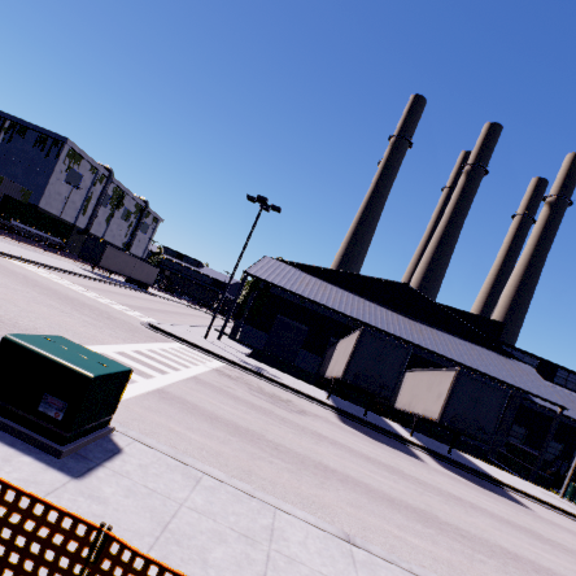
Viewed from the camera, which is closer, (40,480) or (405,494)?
(40,480)

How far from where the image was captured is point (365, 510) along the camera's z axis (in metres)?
8.78

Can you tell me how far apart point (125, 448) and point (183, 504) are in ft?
4.79

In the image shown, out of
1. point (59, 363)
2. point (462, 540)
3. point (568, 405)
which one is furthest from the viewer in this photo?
point (568, 405)

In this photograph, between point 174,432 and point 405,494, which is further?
point 405,494

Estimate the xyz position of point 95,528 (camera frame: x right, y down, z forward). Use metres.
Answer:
(-1.24, 1.55, 2.49)

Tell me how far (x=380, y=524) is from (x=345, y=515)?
925mm

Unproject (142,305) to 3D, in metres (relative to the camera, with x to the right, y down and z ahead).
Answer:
(-12.42, 1.61, 34.54)

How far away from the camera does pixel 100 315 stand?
19451mm

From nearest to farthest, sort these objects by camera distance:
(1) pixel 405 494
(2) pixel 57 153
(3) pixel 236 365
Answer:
(1) pixel 405 494 → (3) pixel 236 365 → (2) pixel 57 153

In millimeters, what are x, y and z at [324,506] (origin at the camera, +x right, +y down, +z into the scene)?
(725, 4366, 7985)

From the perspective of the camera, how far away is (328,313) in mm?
36077

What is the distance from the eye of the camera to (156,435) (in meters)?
7.81

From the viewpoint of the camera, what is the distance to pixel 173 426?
874 centimetres

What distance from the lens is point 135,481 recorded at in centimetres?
520

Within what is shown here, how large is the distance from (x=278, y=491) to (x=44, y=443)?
4462 millimetres

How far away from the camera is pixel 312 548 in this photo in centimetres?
554

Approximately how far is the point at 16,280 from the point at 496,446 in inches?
1419

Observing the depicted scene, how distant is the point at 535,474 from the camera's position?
28338 millimetres

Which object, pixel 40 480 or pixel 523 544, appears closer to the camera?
pixel 40 480

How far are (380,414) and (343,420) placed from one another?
12778 millimetres

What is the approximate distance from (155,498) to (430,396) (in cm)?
1971

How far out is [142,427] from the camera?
7890 millimetres
